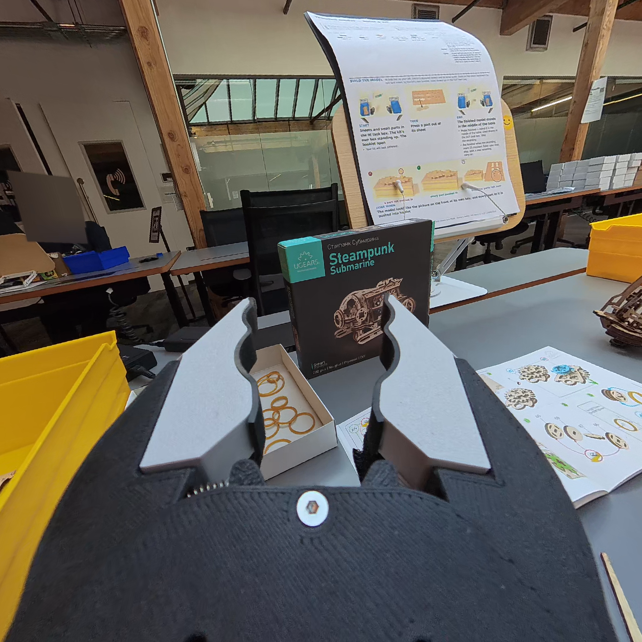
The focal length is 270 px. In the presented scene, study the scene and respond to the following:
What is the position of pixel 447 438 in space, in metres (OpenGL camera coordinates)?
(0.031, -0.029, -0.066)

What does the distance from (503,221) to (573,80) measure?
22.582 feet

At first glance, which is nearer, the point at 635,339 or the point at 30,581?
the point at 30,581

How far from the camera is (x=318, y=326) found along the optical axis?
12.78 inches

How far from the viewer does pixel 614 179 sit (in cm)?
241.8

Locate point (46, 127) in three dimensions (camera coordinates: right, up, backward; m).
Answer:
(-3.244, 2.284, -3.181)

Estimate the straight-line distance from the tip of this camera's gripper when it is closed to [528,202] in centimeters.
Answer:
279.4

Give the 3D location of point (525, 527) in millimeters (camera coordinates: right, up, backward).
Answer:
(39, -39, -51)

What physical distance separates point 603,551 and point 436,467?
0.203 m

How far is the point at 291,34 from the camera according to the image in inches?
125.74

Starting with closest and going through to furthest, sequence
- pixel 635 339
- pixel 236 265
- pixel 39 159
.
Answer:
1. pixel 635 339
2. pixel 236 265
3. pixel 39 159

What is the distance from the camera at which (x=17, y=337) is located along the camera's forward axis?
270.1 centimetres

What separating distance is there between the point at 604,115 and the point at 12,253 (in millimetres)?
7947

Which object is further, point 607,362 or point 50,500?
point 607,362

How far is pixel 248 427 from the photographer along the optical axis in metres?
0.070

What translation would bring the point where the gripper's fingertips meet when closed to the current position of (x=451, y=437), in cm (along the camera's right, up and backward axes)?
(3.3, -4.3, 8.7)

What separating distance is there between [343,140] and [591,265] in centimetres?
55.2

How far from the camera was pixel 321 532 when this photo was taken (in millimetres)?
47

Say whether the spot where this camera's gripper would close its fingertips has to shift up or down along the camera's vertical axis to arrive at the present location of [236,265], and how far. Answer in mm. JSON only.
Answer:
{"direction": "up", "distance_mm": 309}

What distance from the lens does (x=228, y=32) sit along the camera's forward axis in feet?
9.876

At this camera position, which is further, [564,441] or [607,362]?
[607,362]

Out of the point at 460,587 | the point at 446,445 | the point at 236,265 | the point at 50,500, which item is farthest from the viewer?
the point at 236,265

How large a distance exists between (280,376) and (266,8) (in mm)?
4527

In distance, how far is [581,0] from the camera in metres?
4.035

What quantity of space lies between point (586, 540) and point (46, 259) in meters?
2.138

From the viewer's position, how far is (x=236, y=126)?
12.224 feet

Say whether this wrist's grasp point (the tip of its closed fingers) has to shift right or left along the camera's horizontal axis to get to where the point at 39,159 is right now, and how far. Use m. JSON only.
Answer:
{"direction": "left", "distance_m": 3.356}
